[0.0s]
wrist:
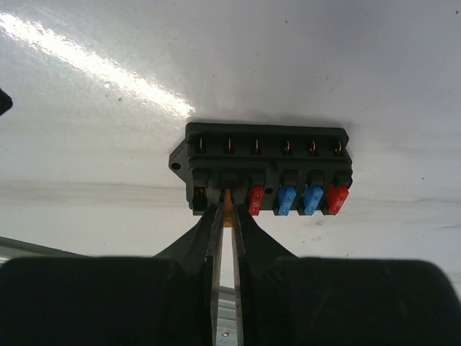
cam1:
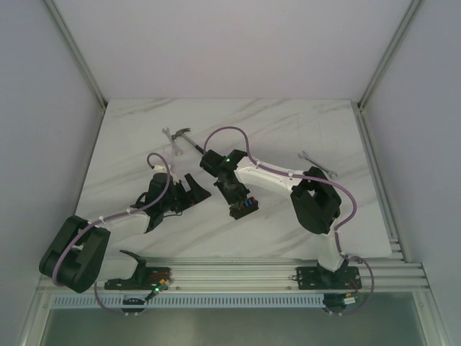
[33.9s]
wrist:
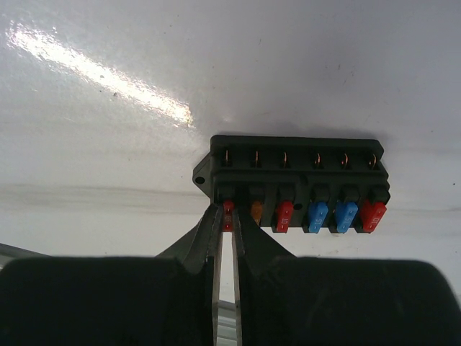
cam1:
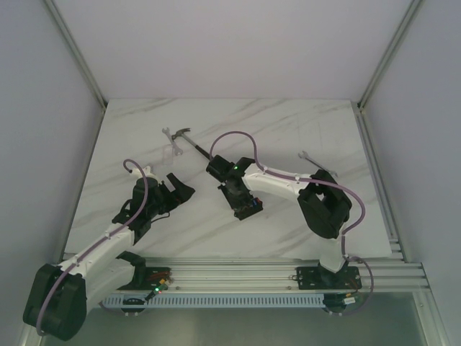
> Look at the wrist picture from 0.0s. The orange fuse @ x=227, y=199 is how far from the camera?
It's 14.8 centimeters away.
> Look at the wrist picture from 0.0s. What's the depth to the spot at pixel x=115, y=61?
The spot at pixel x=115, y=61 sits about 13.3 centimeters away.
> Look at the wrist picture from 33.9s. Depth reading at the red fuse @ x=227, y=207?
Maybe 13.4 centimeters.
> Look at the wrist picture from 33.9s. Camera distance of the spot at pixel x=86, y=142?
Somewhere near 15.1 centimeters.
